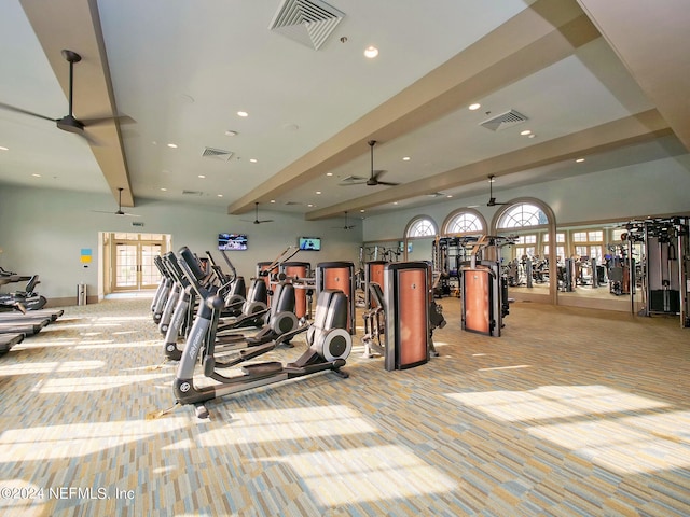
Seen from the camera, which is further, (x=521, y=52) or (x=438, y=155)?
(x=438, y=155)

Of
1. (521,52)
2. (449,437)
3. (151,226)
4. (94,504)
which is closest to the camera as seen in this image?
(94,504)

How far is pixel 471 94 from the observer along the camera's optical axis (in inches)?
146

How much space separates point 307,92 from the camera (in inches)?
165

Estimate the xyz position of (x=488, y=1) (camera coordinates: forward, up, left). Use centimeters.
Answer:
(270, 223, -125)

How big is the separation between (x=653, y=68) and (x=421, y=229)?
413 inches

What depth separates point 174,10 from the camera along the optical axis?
9.11ft

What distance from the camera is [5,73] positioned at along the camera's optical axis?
11.8 ft

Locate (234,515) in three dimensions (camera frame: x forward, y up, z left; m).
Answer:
(1.58, -1.30, 0.56)

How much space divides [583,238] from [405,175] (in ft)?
18.2

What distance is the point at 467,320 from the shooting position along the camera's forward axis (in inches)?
227

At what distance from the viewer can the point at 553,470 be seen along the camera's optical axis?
1.92 m

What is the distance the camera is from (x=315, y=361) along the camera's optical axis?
3.45 meters

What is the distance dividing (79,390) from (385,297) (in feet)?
10.9

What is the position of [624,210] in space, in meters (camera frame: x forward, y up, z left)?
(7.85, 1.21, -7.04)

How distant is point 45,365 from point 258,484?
12.7 feet

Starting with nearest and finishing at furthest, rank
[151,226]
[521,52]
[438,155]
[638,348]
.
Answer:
[521,52]
[638,348]
[438,155]
[151,226]

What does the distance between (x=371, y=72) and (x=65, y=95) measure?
378 centimetres

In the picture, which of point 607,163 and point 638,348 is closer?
point 638,348

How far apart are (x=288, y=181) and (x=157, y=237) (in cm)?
1038

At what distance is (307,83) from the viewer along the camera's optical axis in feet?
13.1

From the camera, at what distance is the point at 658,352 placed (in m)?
4.27

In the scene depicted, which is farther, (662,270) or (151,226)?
(151,226)
